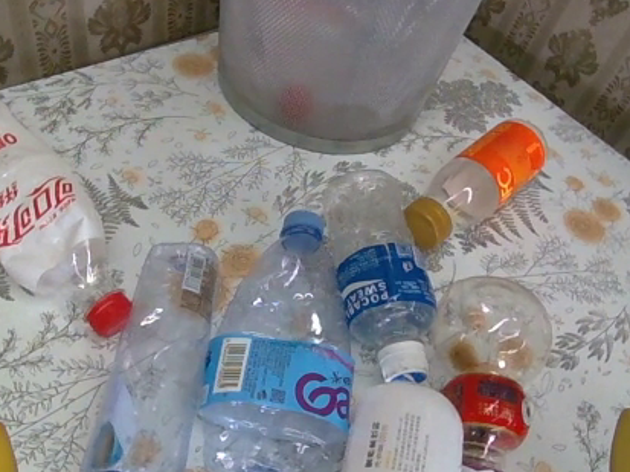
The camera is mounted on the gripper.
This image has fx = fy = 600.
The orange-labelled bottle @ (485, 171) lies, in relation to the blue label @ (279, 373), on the right side of it in the image.
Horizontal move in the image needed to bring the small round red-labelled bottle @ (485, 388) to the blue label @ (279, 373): left.
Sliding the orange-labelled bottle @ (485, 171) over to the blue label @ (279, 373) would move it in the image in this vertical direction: down.
